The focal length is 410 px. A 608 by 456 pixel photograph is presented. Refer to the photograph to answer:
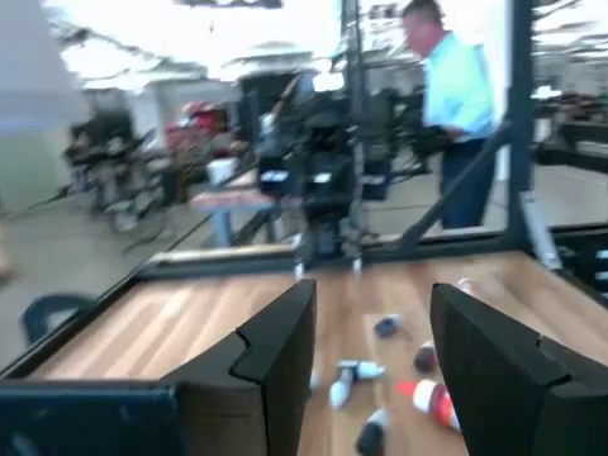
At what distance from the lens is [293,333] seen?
74 millimetres

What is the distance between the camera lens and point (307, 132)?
0.61 m

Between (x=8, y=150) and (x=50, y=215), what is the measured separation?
88.2 cm

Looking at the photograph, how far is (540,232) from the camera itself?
69.9cm

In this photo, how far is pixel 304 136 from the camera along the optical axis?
61.3 centimetres

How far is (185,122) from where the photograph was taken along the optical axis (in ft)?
15.25

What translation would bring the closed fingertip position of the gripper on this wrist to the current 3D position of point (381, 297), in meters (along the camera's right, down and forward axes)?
(0.100, 0.087, 0.516)

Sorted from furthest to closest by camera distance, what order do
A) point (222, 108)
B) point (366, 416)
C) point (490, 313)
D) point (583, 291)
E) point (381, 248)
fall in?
point (222, 108) > point (381, 248) > point (583, 291) > point (366, 416) > point (490, 313)

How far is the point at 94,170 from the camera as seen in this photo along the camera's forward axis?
16.169 feet

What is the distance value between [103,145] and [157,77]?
98.1 cm

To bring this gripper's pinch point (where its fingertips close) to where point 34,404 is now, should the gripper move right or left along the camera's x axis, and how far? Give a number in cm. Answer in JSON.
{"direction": "left", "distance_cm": 4.3}

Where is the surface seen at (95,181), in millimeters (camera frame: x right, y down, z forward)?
(-2385, -534, 4974)

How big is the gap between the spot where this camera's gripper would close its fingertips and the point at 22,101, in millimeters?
243

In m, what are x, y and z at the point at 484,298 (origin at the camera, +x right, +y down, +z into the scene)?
(0.267, 0.104, 0.580)

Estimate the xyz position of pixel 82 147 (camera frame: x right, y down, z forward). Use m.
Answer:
(-2.489, -0.913, 4.903)

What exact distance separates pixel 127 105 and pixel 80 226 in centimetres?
151.6

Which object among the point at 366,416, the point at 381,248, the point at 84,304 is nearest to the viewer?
the point at 366,416

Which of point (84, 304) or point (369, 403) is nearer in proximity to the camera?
point (369, 403)

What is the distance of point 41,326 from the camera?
2.122ft

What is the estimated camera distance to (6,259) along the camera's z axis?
13.862ft

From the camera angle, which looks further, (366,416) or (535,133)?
(535,133)

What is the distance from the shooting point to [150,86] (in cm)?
466.4

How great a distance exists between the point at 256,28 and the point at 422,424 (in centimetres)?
447.9

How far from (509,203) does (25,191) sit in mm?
5877

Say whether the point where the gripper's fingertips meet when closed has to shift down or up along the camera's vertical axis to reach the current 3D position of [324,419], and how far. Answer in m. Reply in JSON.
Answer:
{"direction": "down", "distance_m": 0.157}

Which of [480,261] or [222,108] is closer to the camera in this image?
[480,261]

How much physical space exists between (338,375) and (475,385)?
0.37m
